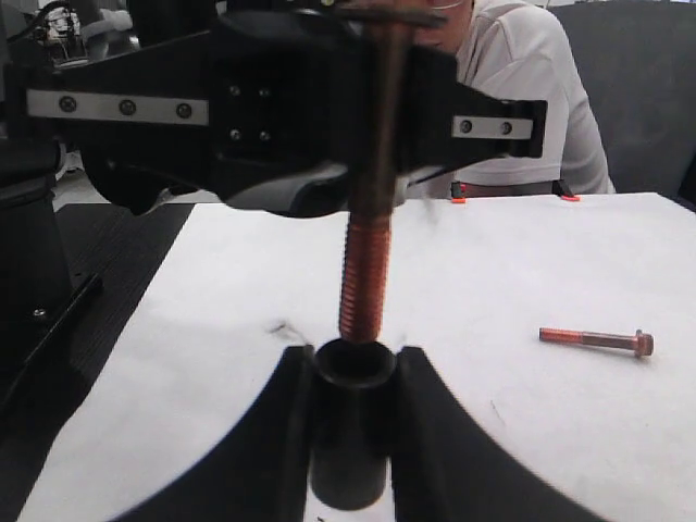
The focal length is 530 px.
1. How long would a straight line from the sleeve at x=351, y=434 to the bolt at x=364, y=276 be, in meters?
roughly 0.030 meters
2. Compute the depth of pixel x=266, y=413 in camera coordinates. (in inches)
roughly 3.3 inches
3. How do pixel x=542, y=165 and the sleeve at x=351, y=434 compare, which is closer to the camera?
the sleeve at x=351, y=434
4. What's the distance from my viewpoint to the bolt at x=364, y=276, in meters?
roughly 0.106 meters
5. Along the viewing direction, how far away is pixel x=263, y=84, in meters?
roughly 0.138 meters
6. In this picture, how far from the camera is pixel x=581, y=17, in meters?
roughly 1.072 meters
